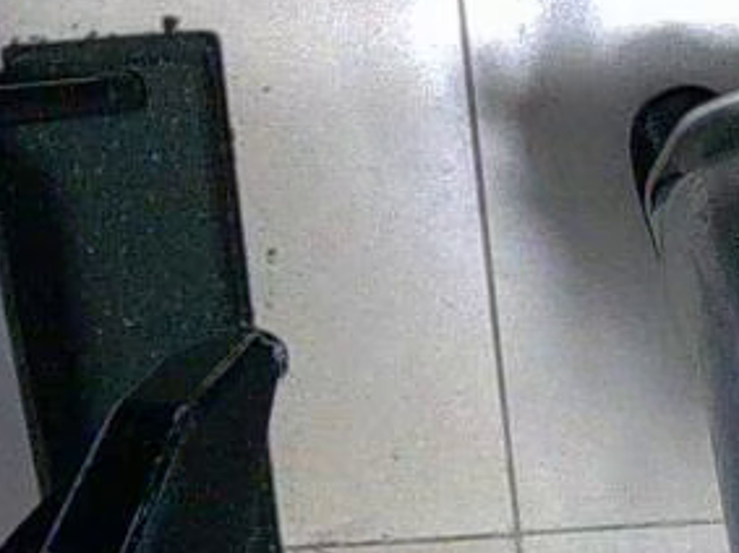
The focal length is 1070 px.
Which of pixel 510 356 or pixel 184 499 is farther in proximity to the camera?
pixel 510 356

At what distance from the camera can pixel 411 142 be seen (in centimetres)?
63.9

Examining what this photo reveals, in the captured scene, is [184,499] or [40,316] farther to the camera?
[40,316]

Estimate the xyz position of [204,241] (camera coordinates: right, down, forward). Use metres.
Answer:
(-0.098, -0.022, 0.671)

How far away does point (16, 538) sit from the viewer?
8.2 centimetres

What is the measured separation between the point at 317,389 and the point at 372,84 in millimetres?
194

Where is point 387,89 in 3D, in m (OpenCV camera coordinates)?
(0.012, -0.111, 0.635)

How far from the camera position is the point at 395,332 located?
0.67 m

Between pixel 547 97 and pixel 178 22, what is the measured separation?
0.22 metres

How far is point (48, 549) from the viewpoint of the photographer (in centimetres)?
8.0

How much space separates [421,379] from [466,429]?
42 millimetres

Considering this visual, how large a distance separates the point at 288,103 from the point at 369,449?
22.2 cm

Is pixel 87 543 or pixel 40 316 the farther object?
pixel 40 316

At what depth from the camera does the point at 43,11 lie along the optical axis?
0.67 m

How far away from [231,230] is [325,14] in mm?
143

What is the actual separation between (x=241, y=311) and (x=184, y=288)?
0.04 m

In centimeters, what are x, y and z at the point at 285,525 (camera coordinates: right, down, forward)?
(-5.2, 16.0, 71.0)

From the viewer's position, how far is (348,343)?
0.67m

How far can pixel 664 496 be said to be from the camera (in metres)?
0.66

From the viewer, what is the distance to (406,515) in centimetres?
69.1

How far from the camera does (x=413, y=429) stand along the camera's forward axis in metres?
0.68
